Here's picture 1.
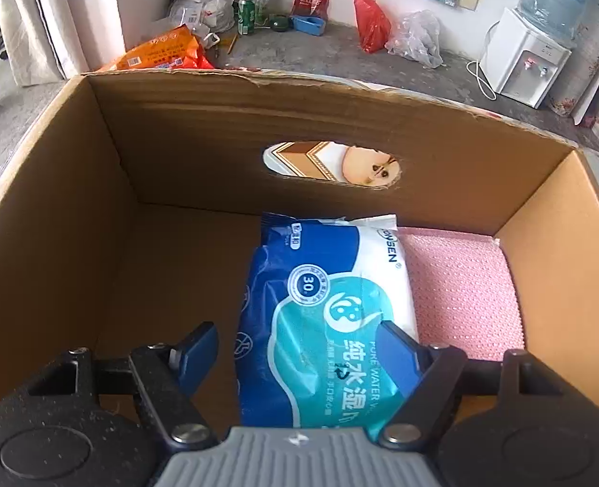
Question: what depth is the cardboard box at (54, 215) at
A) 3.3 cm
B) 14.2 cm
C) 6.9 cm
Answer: B

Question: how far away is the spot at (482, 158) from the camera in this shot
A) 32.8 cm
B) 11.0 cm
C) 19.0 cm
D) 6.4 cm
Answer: C

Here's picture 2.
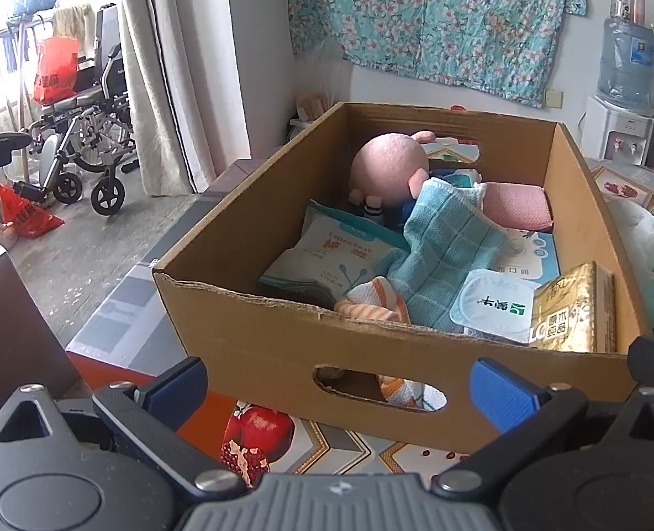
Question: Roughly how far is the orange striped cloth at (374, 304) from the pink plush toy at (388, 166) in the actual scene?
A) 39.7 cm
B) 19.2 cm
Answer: B

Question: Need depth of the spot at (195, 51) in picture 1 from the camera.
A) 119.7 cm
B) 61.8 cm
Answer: A

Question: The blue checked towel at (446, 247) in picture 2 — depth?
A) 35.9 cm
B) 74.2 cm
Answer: A

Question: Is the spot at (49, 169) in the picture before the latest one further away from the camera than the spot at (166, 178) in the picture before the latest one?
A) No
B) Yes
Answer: A

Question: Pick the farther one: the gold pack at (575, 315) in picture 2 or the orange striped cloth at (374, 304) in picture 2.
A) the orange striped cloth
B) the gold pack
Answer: A

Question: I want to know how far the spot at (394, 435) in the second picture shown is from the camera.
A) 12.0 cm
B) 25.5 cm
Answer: B

